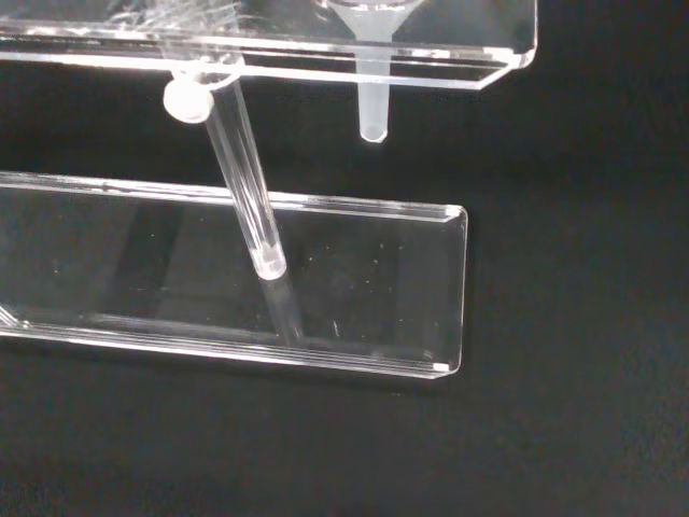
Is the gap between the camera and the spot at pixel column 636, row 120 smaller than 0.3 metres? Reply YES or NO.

NO.

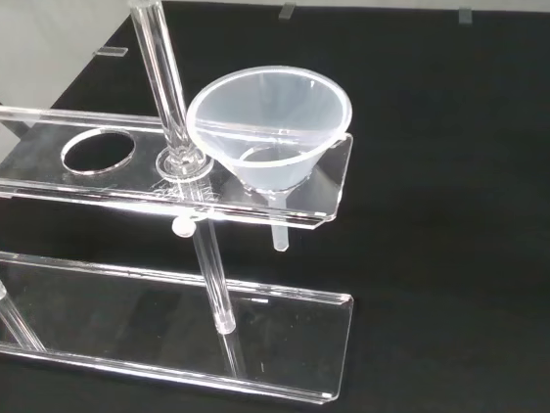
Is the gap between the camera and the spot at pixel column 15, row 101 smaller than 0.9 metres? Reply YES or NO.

NO.

